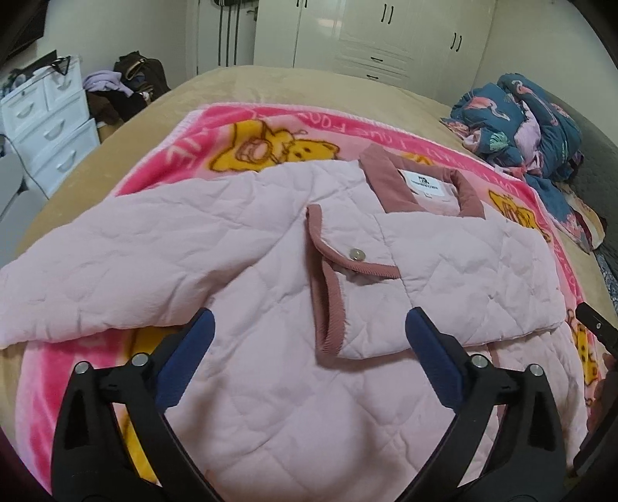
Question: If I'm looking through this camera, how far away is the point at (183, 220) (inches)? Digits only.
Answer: 8.3

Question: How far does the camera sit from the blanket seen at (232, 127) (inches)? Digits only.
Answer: 14.5

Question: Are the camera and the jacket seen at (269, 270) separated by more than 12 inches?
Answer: no

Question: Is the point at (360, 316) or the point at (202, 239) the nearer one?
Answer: point at (360, 316)

